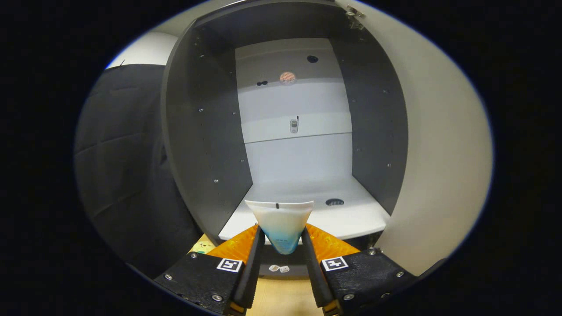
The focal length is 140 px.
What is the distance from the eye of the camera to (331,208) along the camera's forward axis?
11.66 inches

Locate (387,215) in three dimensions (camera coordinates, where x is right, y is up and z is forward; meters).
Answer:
(0.208, -0.121, 0.218)

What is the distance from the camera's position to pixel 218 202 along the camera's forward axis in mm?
263

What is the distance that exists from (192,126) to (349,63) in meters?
0.417

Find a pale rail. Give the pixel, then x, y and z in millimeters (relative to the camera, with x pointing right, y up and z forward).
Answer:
(269, 131), at (-46, 112, 429)

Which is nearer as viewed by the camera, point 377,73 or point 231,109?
point 377,73

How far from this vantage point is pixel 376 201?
28.0 cm

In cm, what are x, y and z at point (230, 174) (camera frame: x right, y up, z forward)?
(-13.3, -2.9, 33.7)

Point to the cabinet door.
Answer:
(439, 153)

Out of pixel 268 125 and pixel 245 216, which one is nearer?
pixel 245 216

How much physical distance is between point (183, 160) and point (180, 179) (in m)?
0.034

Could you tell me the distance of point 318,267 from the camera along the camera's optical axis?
2.47 inches

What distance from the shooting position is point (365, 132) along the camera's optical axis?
31.7 cm

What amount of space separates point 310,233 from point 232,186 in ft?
0.868

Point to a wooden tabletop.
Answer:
[281, 298]

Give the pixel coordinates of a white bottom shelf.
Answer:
(342, 219)

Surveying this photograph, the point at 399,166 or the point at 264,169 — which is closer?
the point at 399,166

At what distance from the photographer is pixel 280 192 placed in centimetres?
40.5

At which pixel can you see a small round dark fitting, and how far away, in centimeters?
[334, 202], 31.7 centimeters

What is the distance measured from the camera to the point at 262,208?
0.361 ft

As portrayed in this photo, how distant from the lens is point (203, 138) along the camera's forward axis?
0.238 meters

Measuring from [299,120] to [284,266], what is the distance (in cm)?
48.9

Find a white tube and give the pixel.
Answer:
(281, 221)
